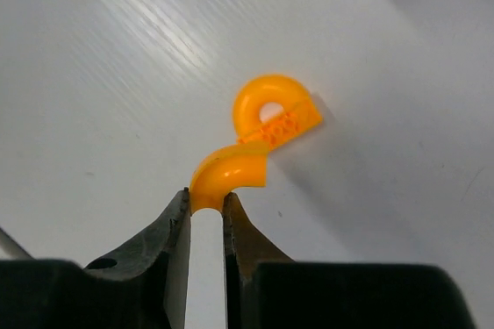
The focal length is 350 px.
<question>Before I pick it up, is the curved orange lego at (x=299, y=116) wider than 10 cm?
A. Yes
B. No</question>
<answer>B. No</answer>
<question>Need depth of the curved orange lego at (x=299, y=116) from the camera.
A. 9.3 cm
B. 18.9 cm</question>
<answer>B. 18.9 cm</answer>
